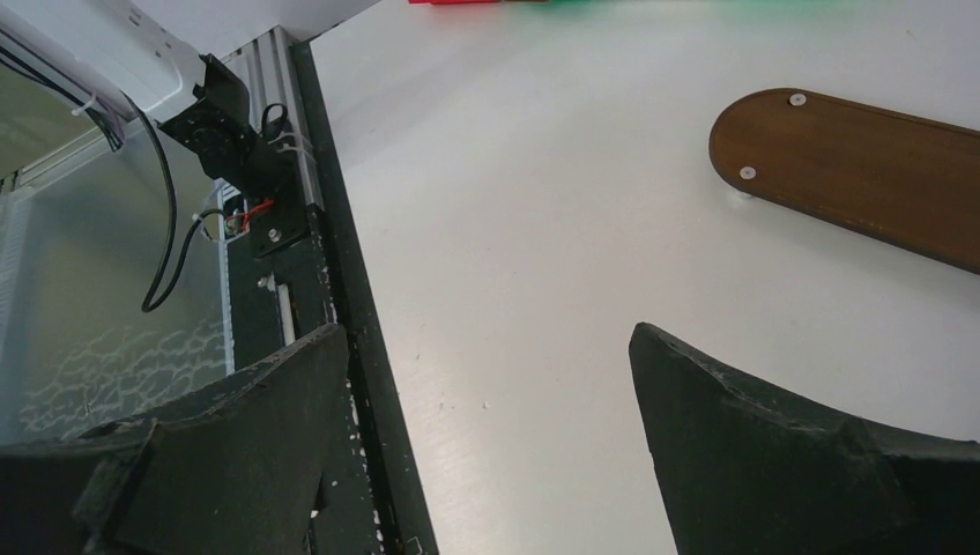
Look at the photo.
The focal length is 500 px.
What's the approach distance from the fingertips to the brown board seen at x=873, y=168?
A: 33 centimetres B: 55 centimetres C: 20 centimetres D: 92 centimetres
Answer: C
Camera view: the brown board seen at x=873, y=168 left or right of the gripper?
A: left B: right
Answer: B
